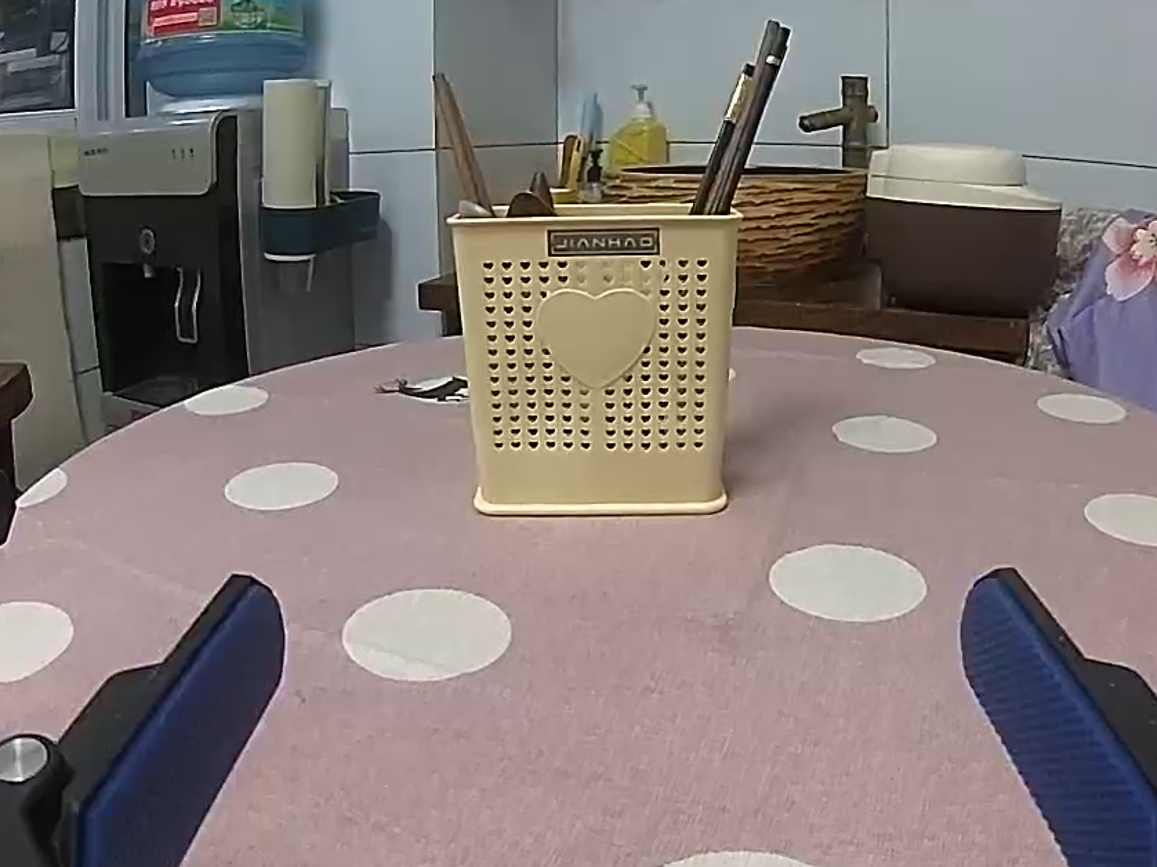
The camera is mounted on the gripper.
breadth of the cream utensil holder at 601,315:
129 millimeters.
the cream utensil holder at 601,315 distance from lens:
408 millimeters.
